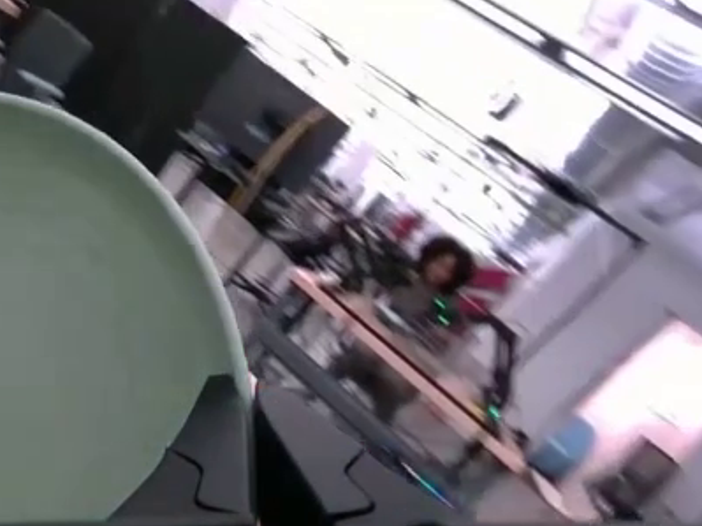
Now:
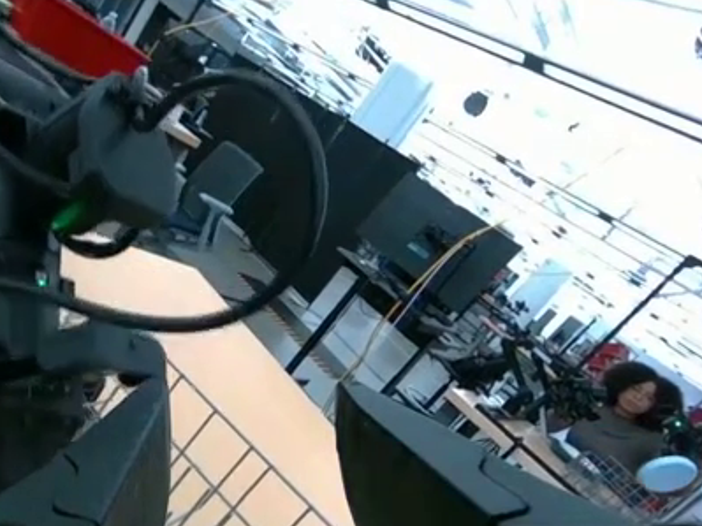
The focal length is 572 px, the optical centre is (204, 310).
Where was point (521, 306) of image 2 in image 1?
[340, 185]
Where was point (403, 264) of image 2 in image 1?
[244, 149]
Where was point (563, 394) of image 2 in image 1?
[384, 267]
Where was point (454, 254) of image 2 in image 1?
[290, 136]
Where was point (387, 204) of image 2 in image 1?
[224, 84]
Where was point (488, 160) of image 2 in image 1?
[310, 39]
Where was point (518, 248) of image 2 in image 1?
[346, 129]
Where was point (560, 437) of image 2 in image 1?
[381, 302]
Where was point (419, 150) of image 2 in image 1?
[246, 26]
